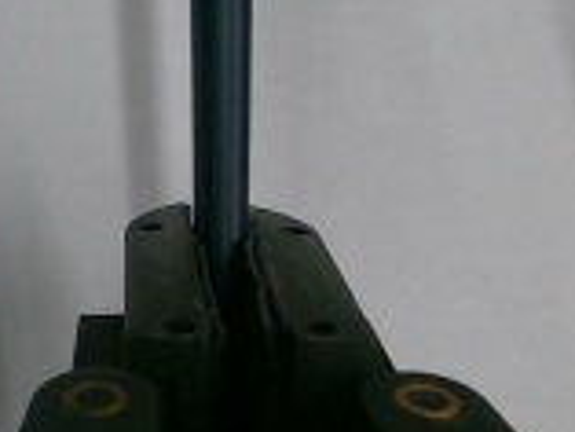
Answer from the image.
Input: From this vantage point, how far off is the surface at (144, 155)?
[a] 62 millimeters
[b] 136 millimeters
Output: [b] 136 millimeters
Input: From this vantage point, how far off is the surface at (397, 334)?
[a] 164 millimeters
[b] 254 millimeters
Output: [a] 164 millimeters
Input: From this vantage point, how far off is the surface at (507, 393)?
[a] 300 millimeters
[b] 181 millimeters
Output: [b] 181 millimeters
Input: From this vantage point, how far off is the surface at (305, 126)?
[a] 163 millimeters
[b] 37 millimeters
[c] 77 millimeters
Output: [a] 163 millimeters
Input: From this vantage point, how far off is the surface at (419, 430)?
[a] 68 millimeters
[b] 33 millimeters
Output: [a] 68 millimeters
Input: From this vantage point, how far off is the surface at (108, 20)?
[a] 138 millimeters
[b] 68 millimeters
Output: [a] 138 millimeters
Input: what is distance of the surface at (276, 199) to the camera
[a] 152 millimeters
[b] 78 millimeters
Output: [a] 152 millimeters
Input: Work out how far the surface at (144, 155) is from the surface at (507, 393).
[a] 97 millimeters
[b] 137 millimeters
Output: [a] 97 millimeters
